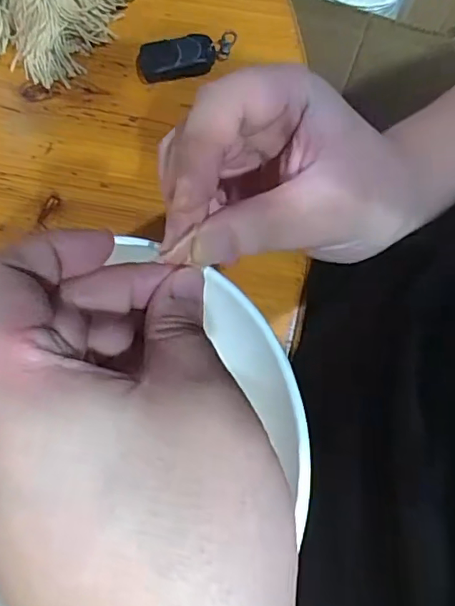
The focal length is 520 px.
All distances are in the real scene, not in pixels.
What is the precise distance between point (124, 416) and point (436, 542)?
0.129m

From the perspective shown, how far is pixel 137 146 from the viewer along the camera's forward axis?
386 mm

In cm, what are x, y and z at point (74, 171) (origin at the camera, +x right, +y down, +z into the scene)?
(-11.5, -9.9, 37.7)

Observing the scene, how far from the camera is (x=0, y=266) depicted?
15.3cm

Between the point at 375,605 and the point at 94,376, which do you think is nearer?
the point at 94,376

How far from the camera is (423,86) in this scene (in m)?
0.558

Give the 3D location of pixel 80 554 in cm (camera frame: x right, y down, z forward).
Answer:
(-3.3, 5.4, 12.4)

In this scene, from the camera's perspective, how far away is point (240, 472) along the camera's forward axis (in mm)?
140

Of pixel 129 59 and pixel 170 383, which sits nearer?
pixel 170 383

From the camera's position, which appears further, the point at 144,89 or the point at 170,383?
the point at 144,89

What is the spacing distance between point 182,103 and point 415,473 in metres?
0.304

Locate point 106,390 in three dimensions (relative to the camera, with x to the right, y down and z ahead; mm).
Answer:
(-32, 22, 142)

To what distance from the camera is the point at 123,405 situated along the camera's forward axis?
0.459ft

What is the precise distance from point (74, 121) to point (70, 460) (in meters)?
0.330

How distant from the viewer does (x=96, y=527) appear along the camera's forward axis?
12.4 centimetres

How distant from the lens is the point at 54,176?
37.5 centimetres

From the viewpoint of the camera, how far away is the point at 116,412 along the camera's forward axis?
138 millimetres

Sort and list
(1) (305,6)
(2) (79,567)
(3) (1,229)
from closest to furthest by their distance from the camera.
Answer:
(2) (79,567) < (3) (1,229) < (1) (305,6)

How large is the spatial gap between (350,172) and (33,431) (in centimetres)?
15.2

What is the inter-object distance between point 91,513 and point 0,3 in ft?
1.368

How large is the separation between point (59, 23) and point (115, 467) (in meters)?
0.382

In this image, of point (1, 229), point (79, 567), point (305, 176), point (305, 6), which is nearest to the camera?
point (79, 567)

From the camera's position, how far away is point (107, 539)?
0.124m
